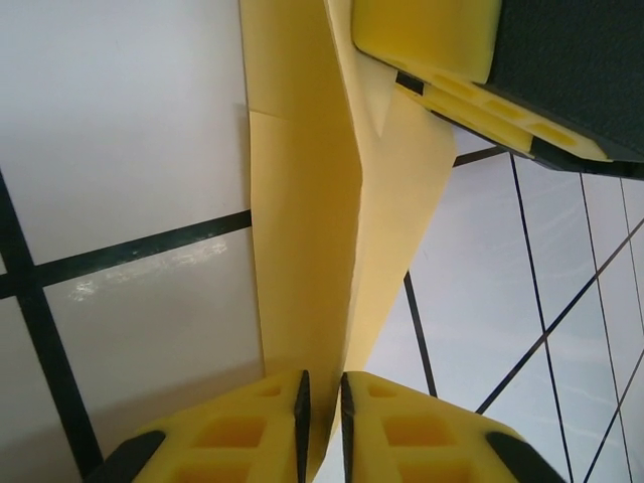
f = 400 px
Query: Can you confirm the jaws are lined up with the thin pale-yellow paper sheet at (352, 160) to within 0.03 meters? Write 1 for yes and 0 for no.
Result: 0
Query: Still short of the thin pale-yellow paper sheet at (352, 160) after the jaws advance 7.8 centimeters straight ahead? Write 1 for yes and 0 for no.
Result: 0
